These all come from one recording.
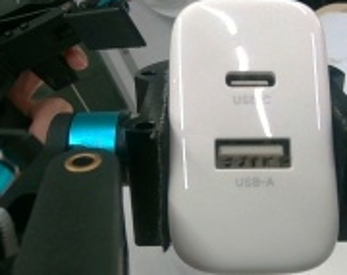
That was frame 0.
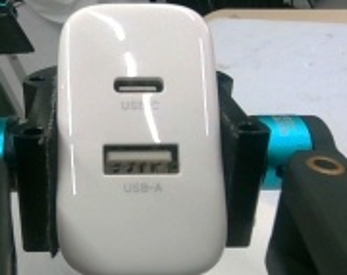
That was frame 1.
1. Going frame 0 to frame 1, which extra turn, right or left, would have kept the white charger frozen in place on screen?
left
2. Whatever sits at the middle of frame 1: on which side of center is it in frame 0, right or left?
right
